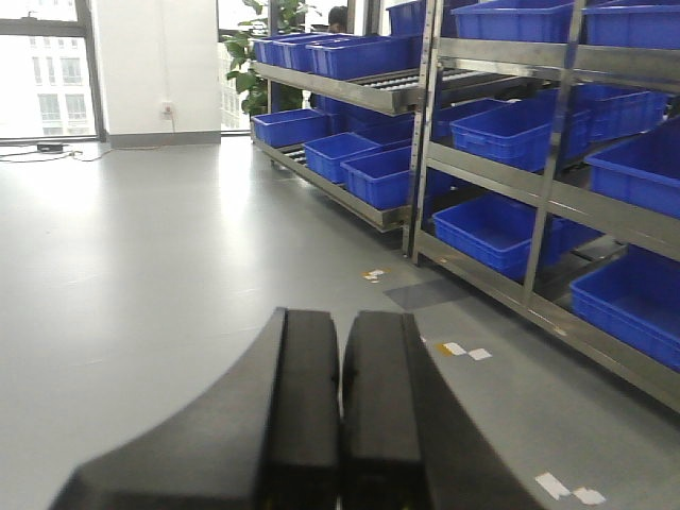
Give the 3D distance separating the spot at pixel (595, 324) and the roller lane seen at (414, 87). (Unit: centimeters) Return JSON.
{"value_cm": 118.5}
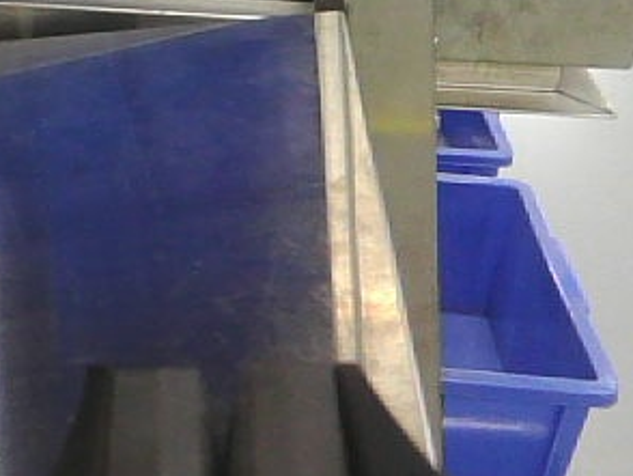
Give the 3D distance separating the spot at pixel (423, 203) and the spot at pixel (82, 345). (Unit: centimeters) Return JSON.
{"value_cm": 34.1}
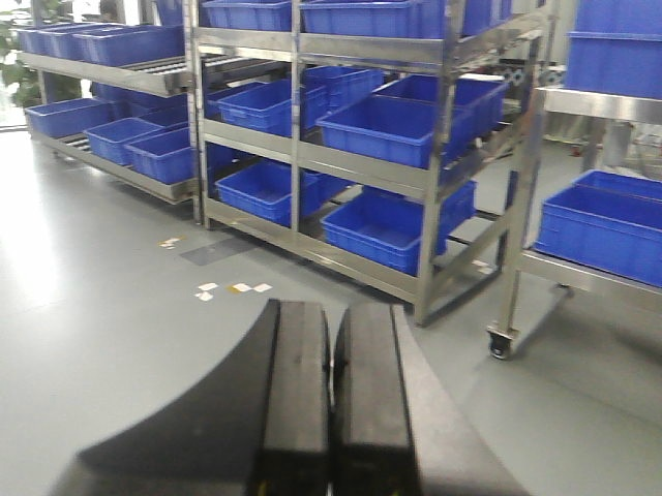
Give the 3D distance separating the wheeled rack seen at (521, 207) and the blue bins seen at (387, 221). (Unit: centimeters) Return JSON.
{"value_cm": 70.2}
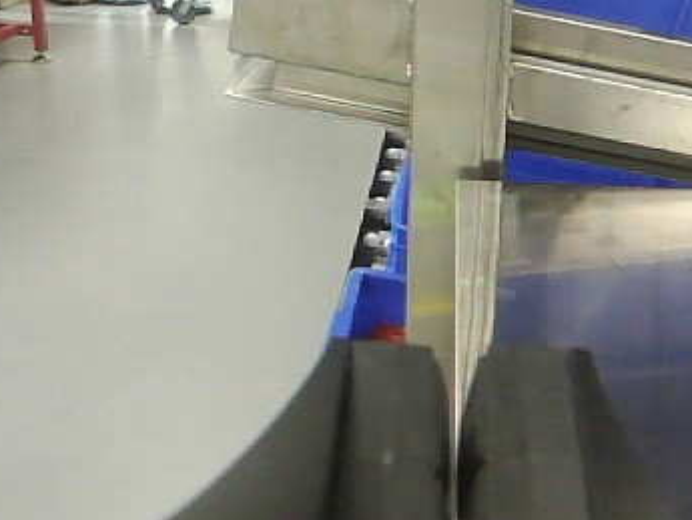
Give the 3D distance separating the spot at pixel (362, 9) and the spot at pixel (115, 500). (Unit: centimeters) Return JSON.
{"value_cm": 101.0}
